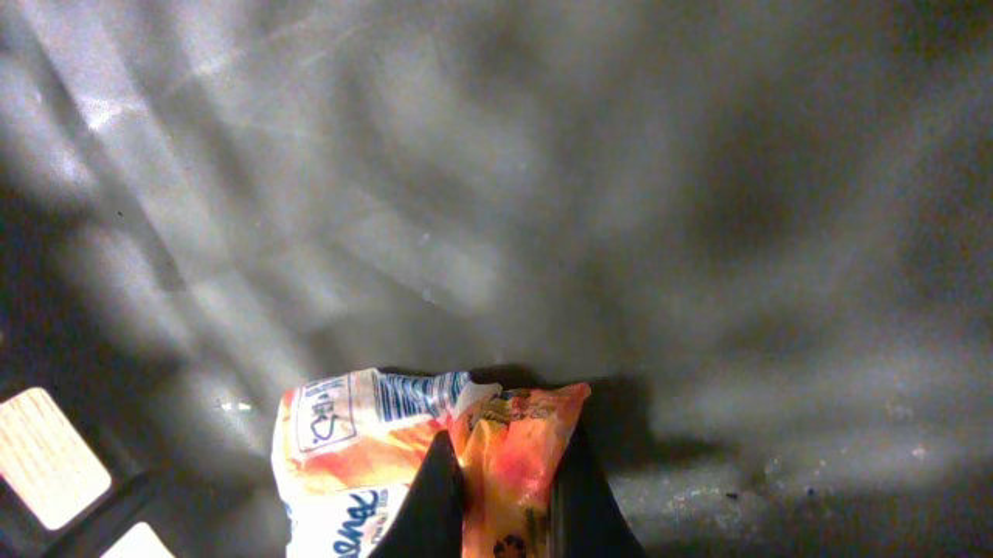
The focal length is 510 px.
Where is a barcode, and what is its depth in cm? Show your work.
Location: (408, 396)
Edge pixels: (377, 398), (458, 395)
Apparent size = √((458 − 377)² + (398 − 395)²) = 81 px
Physical size ≈ 1.7 cm
Distance from the camera = focal length × physical size ÷ apparent size = 510 × 1.7 ÷ 81 = 10.7 cm
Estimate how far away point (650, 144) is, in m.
0.08
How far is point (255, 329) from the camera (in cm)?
10.8
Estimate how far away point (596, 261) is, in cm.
8.9
